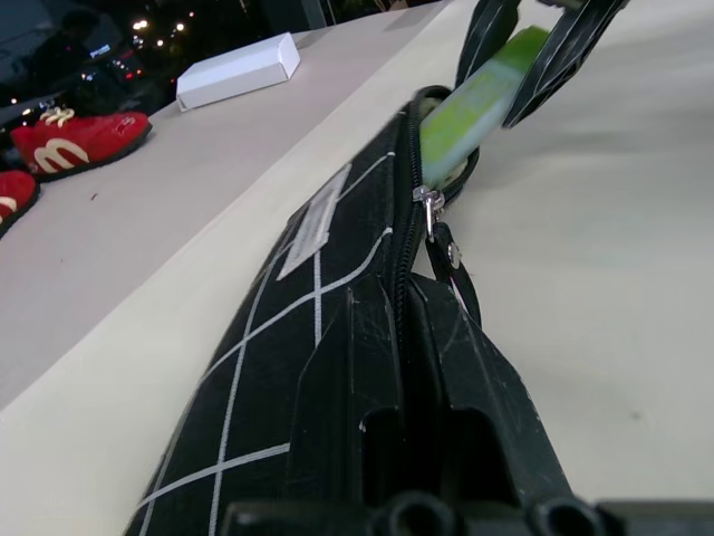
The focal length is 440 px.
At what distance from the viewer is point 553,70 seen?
0.179m

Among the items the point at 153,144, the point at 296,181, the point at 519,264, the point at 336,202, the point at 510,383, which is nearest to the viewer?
the point at 510,383

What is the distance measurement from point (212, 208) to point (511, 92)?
9.95 inches

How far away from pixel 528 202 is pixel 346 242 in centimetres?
13.3

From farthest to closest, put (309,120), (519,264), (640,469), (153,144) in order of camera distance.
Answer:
1. (153,144)
2. (309,120)
3. (519,264)
4. (640,469)

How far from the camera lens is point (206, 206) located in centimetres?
36.7

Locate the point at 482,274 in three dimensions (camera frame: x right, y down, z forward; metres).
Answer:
(0.056, 0.003, 0.202)

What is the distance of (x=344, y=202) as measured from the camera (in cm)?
16.1

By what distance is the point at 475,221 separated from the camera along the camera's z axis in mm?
231

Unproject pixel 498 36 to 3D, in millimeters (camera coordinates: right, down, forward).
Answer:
(67, -112, 209)

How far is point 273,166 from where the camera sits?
0.384 meters

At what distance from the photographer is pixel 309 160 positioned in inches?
14.59

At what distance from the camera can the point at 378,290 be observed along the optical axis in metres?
0.081

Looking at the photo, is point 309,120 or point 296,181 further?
point 309,120

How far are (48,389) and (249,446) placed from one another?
199 mm

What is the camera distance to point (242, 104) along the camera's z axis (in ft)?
1.909

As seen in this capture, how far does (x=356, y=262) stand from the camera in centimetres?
12.4

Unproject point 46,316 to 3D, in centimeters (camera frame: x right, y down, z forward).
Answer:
(-22.6, 3.5, 30.9)

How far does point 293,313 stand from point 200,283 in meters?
0.166

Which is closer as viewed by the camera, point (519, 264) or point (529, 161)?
point (519, 264)

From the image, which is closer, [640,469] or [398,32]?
[640,469]

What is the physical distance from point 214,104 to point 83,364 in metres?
0.481

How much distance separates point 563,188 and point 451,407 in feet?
0.671
